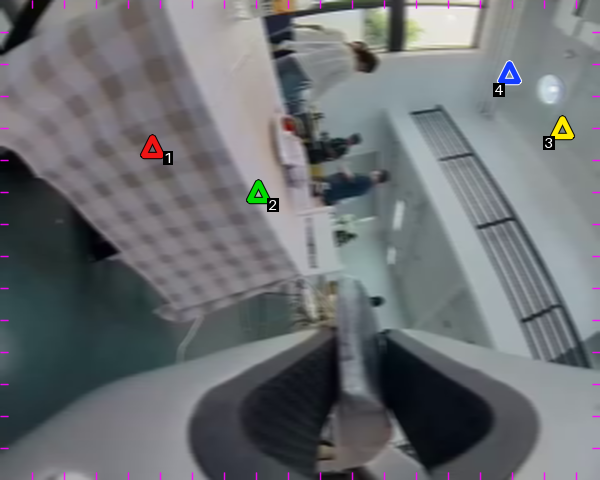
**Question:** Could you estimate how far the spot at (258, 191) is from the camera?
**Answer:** ~1.6 ft

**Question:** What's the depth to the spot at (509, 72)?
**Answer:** ~10.5 ft

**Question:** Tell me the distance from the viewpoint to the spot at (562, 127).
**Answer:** ~8.5 ft

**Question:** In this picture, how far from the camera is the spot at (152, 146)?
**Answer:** ~1.1 ft

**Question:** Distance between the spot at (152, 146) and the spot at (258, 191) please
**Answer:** ~0.7 ft

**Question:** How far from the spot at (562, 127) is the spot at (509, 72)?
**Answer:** ~5.4 ft

